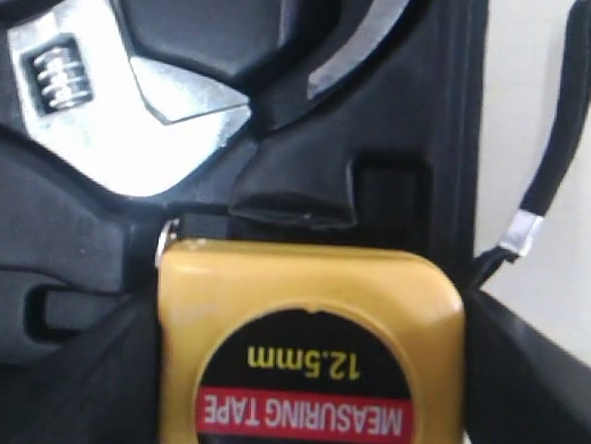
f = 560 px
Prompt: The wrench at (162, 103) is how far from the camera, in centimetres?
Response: 12.9

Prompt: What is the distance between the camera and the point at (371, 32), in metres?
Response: 0.125

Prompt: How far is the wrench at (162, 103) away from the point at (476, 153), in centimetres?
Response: 7.2

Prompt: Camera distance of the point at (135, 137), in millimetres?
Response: 129

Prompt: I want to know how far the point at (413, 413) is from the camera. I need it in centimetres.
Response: 7.2

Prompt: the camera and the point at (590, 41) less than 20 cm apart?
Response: yes

